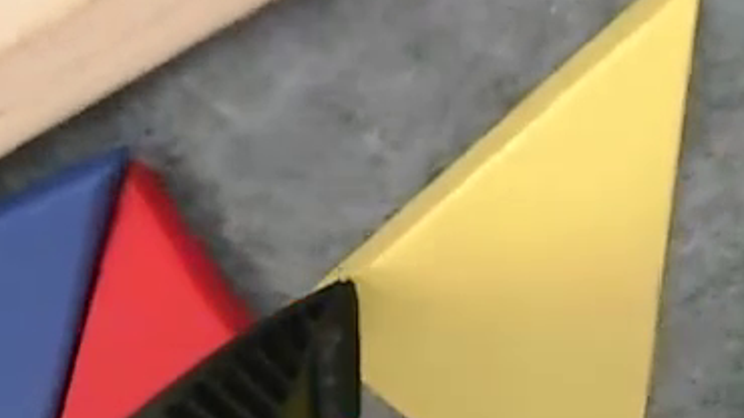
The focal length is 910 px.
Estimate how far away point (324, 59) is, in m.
0.125
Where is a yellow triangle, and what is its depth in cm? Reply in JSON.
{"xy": [511, 286], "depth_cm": 13.1}
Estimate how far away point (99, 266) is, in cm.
12.9
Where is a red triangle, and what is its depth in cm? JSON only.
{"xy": [163, 310], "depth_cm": 13.2}
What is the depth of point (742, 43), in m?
0.128
